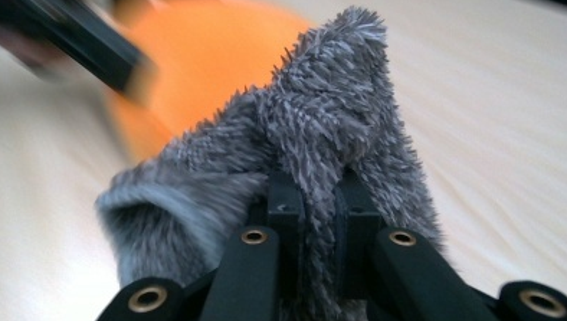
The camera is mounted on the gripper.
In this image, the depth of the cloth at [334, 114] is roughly 86 mm.
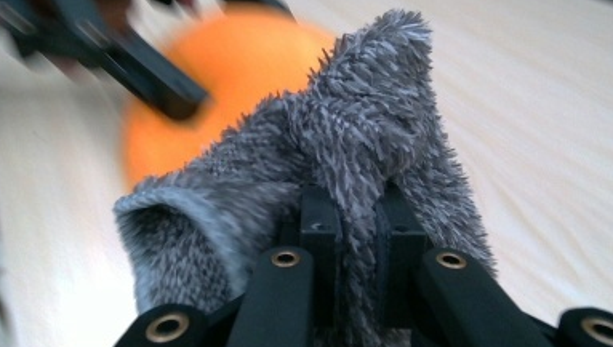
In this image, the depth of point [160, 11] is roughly 364 mm.
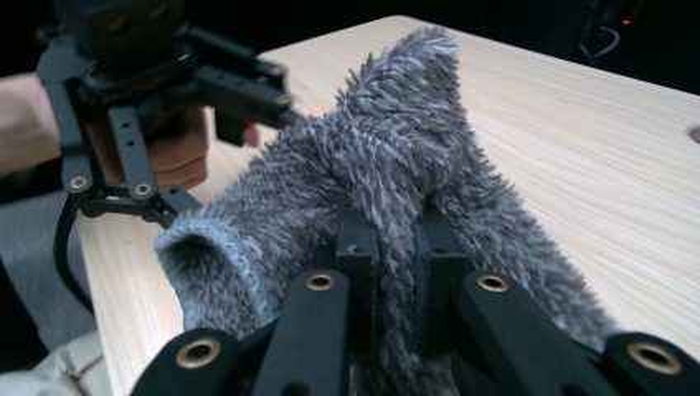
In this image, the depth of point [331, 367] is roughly 50 mm.
